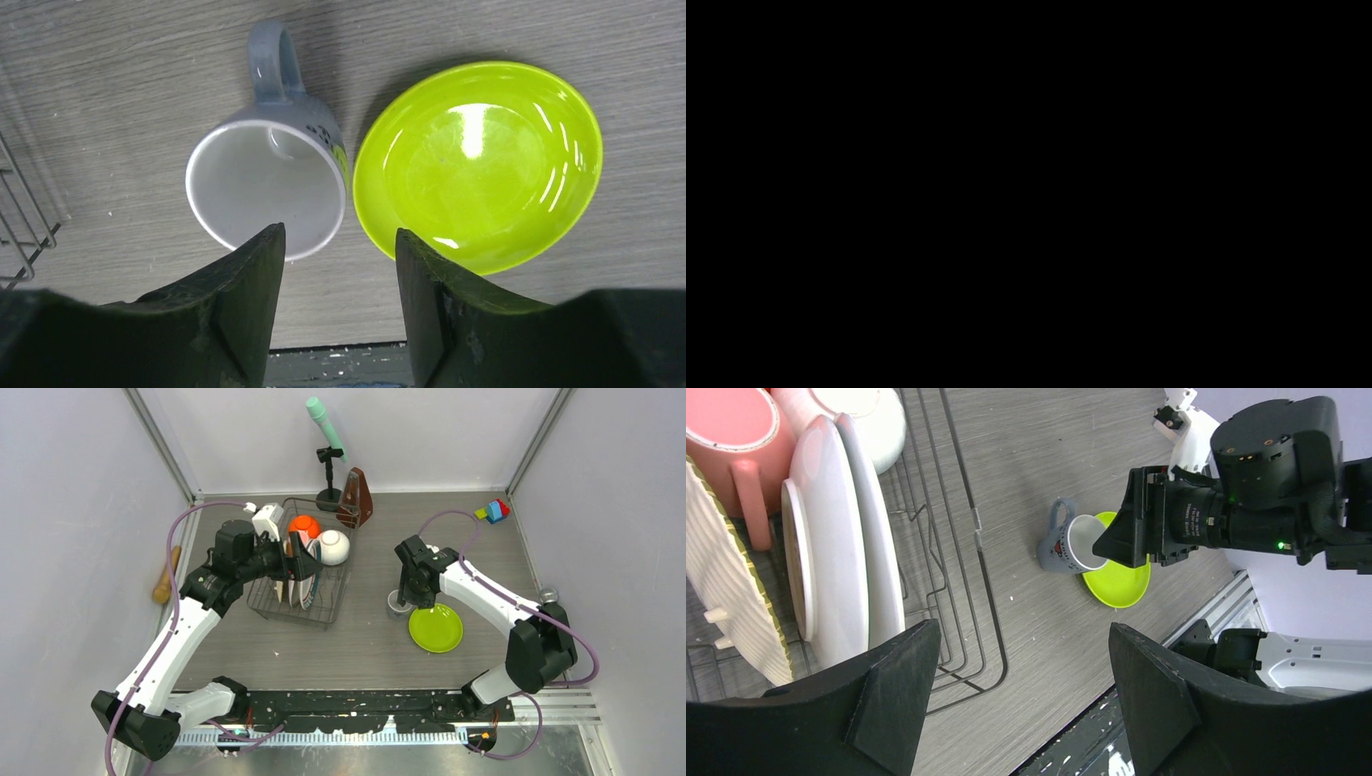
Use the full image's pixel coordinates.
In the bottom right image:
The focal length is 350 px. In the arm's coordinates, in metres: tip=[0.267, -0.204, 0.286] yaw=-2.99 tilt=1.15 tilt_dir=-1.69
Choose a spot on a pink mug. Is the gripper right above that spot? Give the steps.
Pink mug: pixel (734, 427)
Going straight down, the gripper lands at: (896, 643)
Gap right in the image ~ -0.134 m
Gap up in the image ~ 0.131 m
Image right, in the arm's axes = (cos(yaw), sin(yaw)) = (cos(-2.99), sin(-2.99)) = (-0.989, -0.151)
Image up, in the arm's axes = (-sin(yaw), cos(yaw)) = (0.151, -0.989)
Move = gap right * image right + gap up * image up = -0.134 * (-0.989, -0.151) + 0.131 * (0.151, -0.989) = (0.152, -0.109) m
New position = tip + move = (0.267, -0.204) + (0.152, -0.109) = (0.419, -0.313) m
Distance to move = sqrt(0.152**2 + (-0.109)**2) = 0.187 m
Lined up (within 0.02 m)? 0.187 >= 0.02, so no
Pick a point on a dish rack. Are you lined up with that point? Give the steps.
Dish rack: pixel (978, 538)
Going straight down, the gripper lands at: (896, 643)
Gap right in the image ~ 0.087 m
Gap up in the image ~ 0.130 m
Image right, in the arm's axes = (cos(yaw), sin(yaw)) = (cos(-2.99), sin(-2.99)) = (-0.989, -0.151)
Image up, in the arm's axes = (-sin(yaw), cos(yaw)) = (0.151, -0.989)
Move = gap right * image right + gap up * image up = 0.087 * (-0.989, -0.151) + 0.130 * (0.151, -0.989) = (-0.066, -0.142) m
New position = tip + move = (0.267, -0.204) + (-0.066, -0.142) = (0.201, -0.346) m
Distance to move = sqrt((-0.066)**2 + (-0.142)**2) = 0.157 m
Lined up (within 0.02 m)? 0.157 >= 0.02, so no
